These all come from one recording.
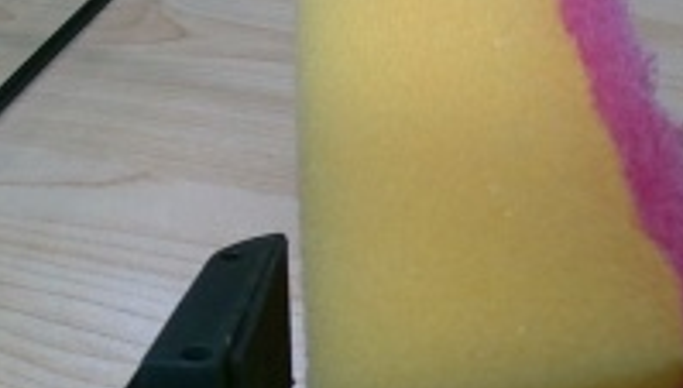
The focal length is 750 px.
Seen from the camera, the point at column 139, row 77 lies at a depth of 24.8 cm.
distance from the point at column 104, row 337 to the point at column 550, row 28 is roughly 14.6 cm
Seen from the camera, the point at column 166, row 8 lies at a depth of 27.2 cm.
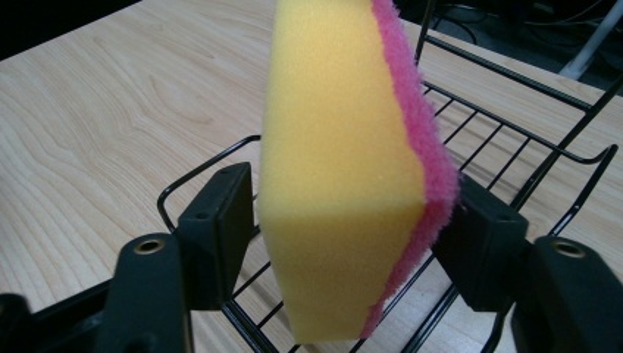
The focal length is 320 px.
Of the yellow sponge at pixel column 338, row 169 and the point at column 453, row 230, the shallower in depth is the yellow sponge at pixel column 338, row 169.
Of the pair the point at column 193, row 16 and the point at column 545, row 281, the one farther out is the point at column 193, row 16.
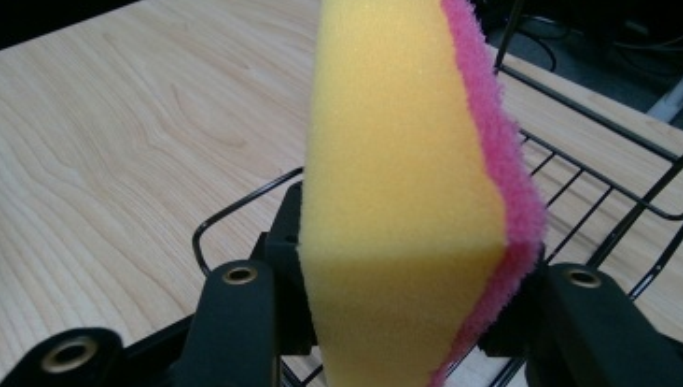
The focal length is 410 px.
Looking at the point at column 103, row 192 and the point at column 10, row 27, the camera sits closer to the point at column 103, row 192.
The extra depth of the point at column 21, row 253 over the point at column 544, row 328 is 15.9 cm.
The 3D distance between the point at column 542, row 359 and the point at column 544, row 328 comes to 0.6 cm.
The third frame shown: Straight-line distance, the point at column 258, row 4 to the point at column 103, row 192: 25.8 cm.
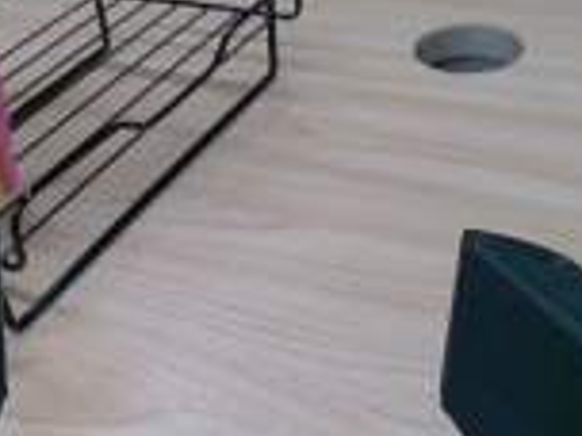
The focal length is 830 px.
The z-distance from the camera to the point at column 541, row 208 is 32.3 cm.
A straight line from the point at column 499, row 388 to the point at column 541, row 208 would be 23.6 cm long.
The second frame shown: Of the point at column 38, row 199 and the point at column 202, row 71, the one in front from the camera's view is the point at column 38, row 199.
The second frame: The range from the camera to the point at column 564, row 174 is 21.8 cm.
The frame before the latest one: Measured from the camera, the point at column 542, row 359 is 7.2 cm away.
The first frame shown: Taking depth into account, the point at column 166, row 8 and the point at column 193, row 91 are 4.8 cm apart.
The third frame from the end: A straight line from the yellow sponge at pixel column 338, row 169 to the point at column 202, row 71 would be 30.0 cm long.
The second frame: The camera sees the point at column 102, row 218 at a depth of 21.3 cm.
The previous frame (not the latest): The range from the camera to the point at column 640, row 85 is 142.4 cm.
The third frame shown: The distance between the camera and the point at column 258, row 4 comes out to 41.9 cm.
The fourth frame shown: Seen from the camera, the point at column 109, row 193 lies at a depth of 35.1 cm.
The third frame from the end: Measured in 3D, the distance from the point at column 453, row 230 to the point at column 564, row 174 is 18.9 cm.
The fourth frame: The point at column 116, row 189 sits 35.4 cm from the camera.
